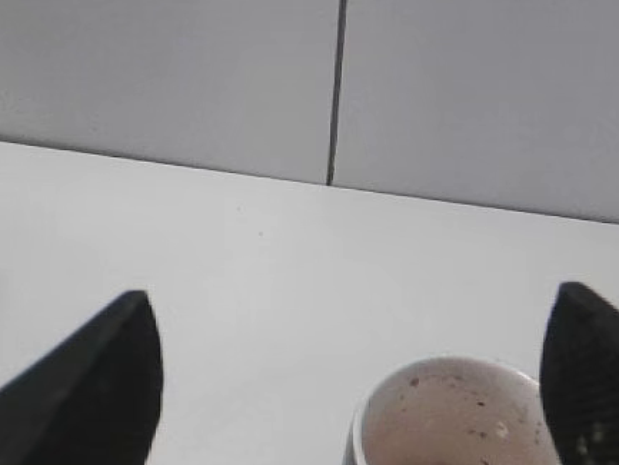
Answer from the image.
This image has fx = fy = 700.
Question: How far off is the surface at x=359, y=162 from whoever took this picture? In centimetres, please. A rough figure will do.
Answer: 51 cm.

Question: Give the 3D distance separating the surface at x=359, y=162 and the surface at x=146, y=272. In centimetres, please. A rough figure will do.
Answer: 17 cm.

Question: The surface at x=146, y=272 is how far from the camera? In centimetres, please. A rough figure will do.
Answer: 43 cm.

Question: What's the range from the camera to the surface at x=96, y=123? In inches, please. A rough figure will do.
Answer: 21 in.

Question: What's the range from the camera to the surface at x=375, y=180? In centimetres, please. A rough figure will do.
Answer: 52 cm.

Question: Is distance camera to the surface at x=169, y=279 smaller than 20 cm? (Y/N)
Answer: N.

